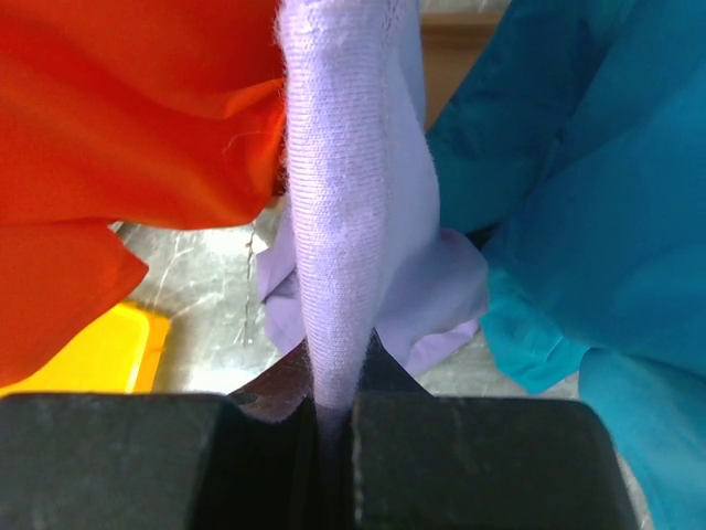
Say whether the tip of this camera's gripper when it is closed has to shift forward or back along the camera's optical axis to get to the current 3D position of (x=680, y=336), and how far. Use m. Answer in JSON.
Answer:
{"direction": "forward", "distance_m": 0.046}

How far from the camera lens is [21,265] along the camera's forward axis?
29.2 centimetres

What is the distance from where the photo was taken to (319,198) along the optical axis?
2.49 inches

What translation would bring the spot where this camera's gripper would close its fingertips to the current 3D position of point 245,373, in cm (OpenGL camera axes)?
(-14.5, -12.5, -40.9)

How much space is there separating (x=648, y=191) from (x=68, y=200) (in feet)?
1.25

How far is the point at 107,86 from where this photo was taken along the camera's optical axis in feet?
0.99

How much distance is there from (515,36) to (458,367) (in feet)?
1.15

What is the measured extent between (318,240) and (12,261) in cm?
31.6

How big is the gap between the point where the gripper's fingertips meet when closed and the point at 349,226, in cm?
8.7

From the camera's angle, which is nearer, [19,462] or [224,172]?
[19,462]

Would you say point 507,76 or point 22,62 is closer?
point 22,62

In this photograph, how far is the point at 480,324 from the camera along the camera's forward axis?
1.598 ft

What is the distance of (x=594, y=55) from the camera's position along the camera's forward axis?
0.36 m

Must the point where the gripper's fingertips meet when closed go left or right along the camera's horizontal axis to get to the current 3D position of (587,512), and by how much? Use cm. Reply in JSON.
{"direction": "right", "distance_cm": 2.0}

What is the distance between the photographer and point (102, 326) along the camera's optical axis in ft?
1.95

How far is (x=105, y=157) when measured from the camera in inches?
12.43

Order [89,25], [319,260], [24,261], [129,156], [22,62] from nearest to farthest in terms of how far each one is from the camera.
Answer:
[319,260] < [22,62] < [89,25] < [24,261] < [129,156]

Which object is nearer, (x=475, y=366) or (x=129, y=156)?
(x=129, y=156)

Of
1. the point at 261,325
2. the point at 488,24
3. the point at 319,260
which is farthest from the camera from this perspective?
the point at 261,325

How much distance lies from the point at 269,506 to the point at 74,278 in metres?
0.35

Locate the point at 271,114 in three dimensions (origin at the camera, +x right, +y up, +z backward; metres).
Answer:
(-0.085, 0.140, -0.408)

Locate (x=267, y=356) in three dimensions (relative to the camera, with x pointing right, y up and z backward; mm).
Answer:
(-120, -119, -554)

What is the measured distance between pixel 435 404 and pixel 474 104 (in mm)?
446

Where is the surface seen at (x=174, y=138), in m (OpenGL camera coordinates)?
(-0.161, 0.107, -0.371)

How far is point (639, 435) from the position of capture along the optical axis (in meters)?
0.24

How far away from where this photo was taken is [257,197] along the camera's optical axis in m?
0.48

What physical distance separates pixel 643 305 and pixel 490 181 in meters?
0.26
